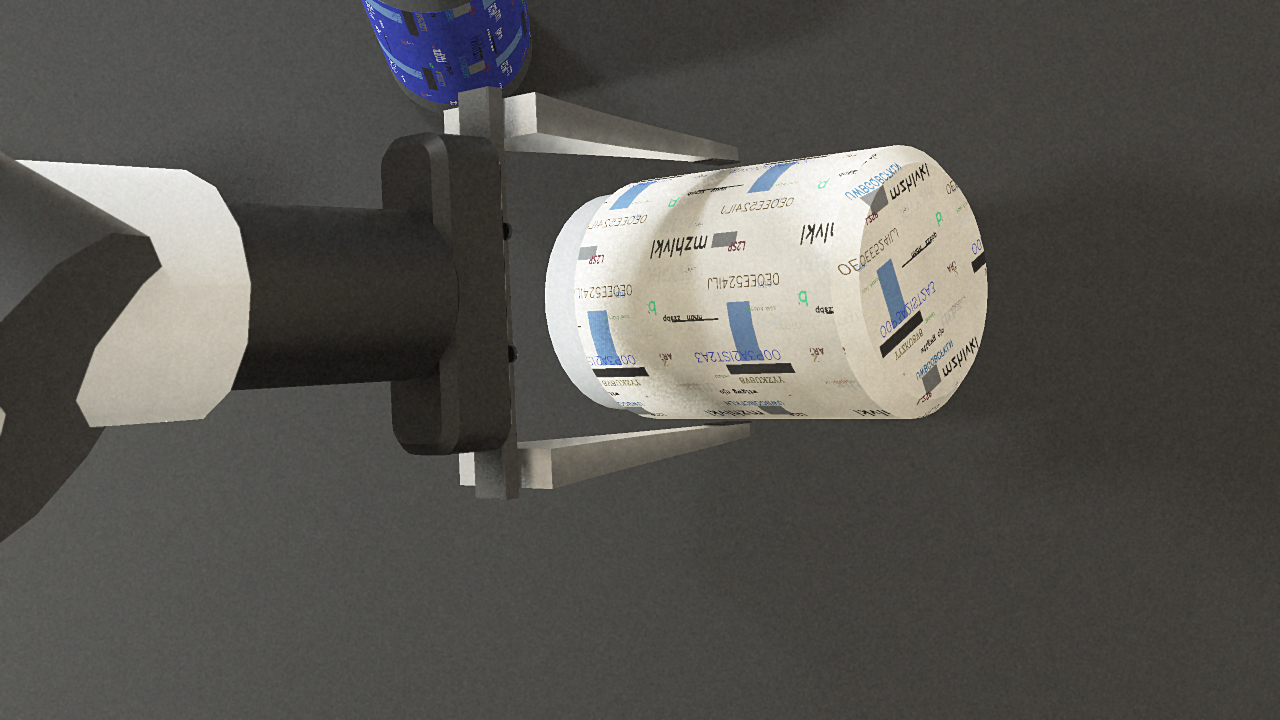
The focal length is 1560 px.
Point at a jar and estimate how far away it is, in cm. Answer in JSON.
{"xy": [773, 291], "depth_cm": 47.6}
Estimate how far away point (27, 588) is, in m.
0.635
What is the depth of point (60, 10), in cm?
67.7
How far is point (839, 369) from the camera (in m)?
0.471
